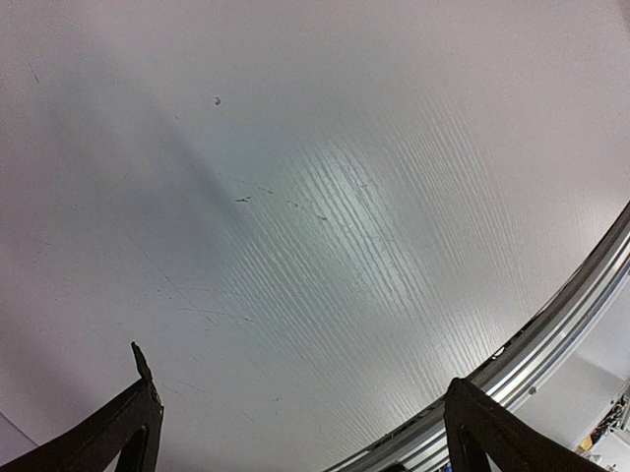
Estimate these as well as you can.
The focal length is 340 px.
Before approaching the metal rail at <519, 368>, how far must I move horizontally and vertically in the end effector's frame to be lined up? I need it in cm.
Right: 23.9cm and down: 18.3cm.
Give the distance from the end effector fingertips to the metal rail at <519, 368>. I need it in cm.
Roughly 33.6cm.
